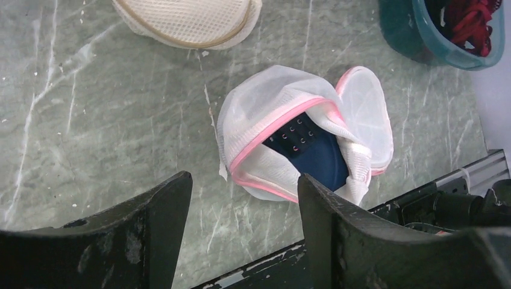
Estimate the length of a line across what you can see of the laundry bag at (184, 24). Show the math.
Real size ≈ 14.6 cm
Edges: (127, 24), (255, 24)
Size in pixels = 255 - 127 = 128 px
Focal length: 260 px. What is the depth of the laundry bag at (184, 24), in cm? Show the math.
Depth = focal length × real size / size in pixels = 260 × 14.6 / 128 = 29.7 cm
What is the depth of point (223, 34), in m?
0.281
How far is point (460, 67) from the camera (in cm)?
42.6
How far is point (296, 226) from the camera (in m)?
0.340
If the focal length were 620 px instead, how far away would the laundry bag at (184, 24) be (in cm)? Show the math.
Depth = focal length × real size / size in pixels = 620 × 14.6 / 128 = 70.7 cm
